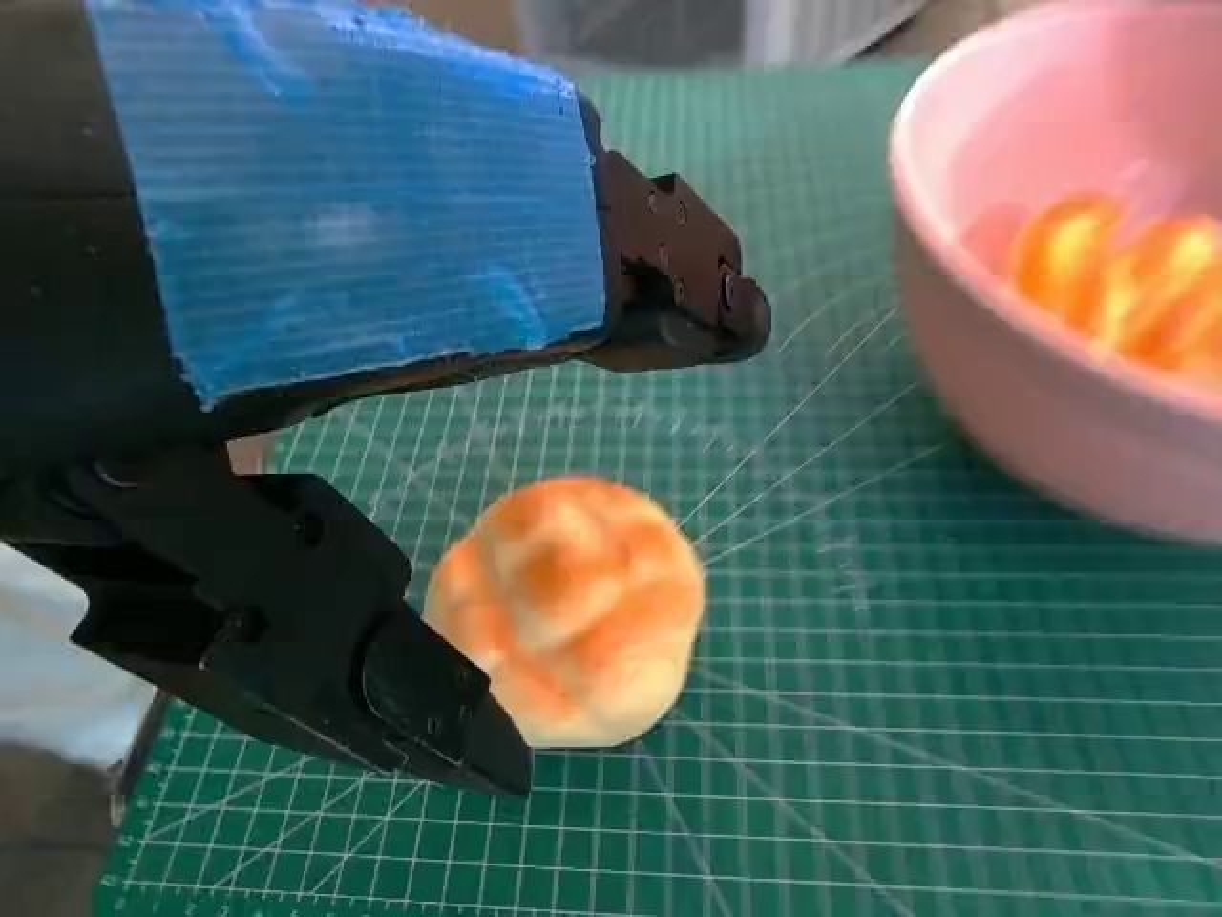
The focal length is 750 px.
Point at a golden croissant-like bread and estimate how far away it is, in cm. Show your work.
Position in the image: (569, 593)
Opposite edges: (495, 505), (666, 710)
Size in the image = sqrt((666 - 495)^2 + (710 - 505)^2) = 267 px
Actual size: about 6.8 cm
Depth = focal length * actual size / size in the image = 750 * 6.8 / 267 = 19.1 cm
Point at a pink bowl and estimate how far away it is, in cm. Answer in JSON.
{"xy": [1083, 94], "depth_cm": 25.5}
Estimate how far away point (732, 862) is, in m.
0.19
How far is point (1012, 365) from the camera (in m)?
0.17
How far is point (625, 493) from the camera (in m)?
0.20
